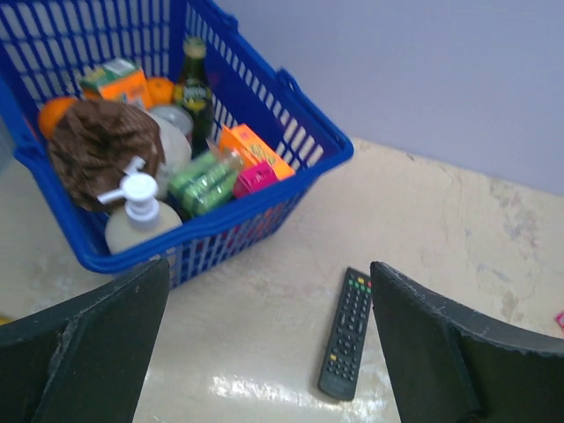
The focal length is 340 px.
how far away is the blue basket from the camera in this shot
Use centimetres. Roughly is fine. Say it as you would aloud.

forty-five centimetres

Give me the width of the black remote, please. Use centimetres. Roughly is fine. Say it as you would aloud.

five centimetres

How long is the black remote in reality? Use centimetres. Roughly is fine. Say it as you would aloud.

eighteen centimetres

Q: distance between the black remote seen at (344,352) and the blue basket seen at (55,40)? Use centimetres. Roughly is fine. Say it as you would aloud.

fifty-five centimetres

